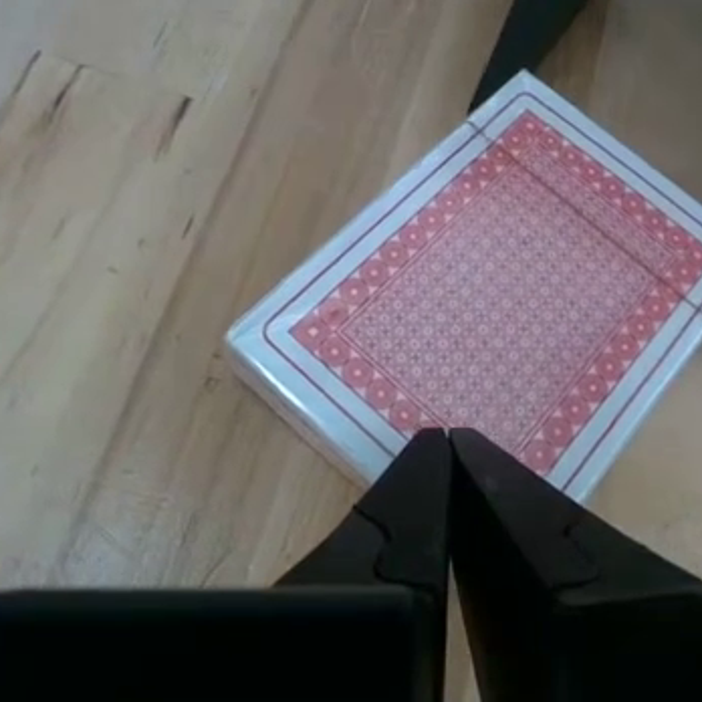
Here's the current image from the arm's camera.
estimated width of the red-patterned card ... 65 mm
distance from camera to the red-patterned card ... 124 mm
